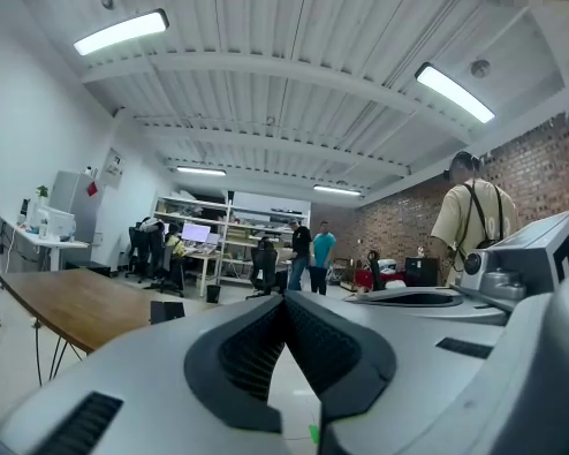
The picture puts the point at column 321, row 161 at a depth of 3.47 m.
The point at column 365, row 275 sits deeper in the scene than the telephone at column 166, row 311, by 2.45 m.
The distance from the point at column 285, row 118 to the telephone at column 166, row 311 is 2.59 m.
Relative to the camera, the point at column 156, row 130 sits at a depth of 2.50 m.
The camera sees the point at column 321, row 204 at a depth of 5.09 m.
The point at column 285, row 118 is at a depth of 2.23 m.
The z-distance from the camera to the point at column 317, row 197 is 4.75 m.
